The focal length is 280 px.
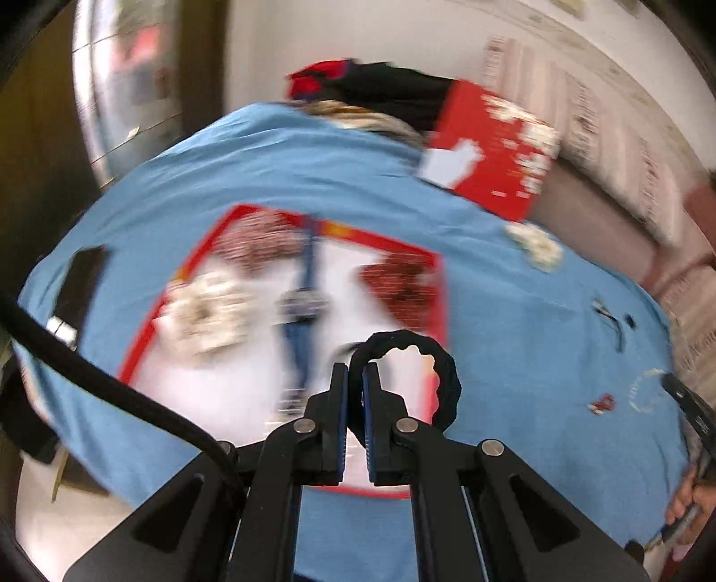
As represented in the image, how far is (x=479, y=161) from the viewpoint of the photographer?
1.442 feet

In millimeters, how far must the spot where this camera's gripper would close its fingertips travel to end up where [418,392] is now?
129

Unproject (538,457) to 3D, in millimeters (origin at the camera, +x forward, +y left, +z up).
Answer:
(217, -200, -172)

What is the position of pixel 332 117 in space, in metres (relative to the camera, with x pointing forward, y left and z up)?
(0.551, 0.057, 0.440)

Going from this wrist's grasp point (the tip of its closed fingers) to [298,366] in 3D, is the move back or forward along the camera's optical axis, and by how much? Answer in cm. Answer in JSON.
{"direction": "forward", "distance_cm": 7.9}

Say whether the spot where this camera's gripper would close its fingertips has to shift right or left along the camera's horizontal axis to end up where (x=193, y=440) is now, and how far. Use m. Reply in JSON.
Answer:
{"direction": "left", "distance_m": 0.035}

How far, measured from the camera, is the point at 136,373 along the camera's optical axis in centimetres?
18.4

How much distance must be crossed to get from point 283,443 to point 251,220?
27.2 centimetres

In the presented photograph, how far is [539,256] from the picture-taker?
0.407m

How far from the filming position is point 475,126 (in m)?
0.405

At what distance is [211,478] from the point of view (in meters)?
0.055

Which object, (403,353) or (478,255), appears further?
(478,255)

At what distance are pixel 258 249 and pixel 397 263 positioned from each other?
14.3 cm

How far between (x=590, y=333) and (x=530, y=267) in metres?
0.167

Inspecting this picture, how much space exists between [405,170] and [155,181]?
465 millimetres

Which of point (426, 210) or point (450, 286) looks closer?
point (450, 286)

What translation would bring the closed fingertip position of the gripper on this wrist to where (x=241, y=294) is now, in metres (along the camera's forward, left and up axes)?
(0.101, 0.102, 0.041)

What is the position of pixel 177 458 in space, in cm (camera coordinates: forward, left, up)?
(16.3, 14.6, -12.9)

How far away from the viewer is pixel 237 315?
223mm

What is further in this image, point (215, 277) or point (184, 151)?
point (184, 151)

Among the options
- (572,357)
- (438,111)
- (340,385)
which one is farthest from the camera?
(438,111)

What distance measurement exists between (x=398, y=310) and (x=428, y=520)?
0.222 m

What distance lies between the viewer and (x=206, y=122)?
75.4 cm

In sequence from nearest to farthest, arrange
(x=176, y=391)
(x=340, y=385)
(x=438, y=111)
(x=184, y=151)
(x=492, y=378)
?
(x=340, y=385), (x=176, y=391), (x=492, y=378), (x=184, y=151), (x=438, y=111)

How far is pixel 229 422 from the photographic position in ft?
0.625

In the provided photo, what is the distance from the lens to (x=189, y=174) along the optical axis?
1.200 ft

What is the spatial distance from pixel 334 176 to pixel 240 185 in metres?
0.155
